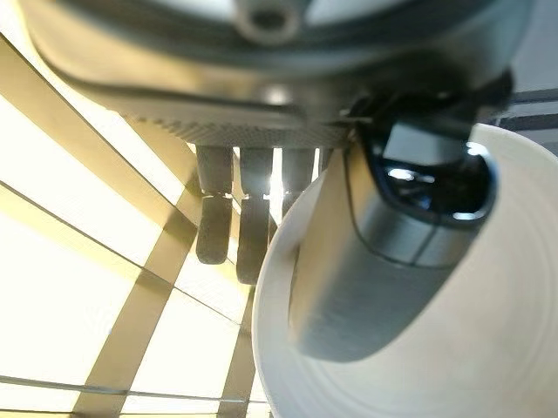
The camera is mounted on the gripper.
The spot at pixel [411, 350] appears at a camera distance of 14.4 centimetres.
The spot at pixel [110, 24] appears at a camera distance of 4.3 centimetres.
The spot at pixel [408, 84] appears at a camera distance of 4.8 centimetres.
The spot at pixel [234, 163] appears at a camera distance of 12.9 centimetres.
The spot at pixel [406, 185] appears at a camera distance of 5.4 centimetres.
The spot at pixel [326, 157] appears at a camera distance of 9.3 centimetres.
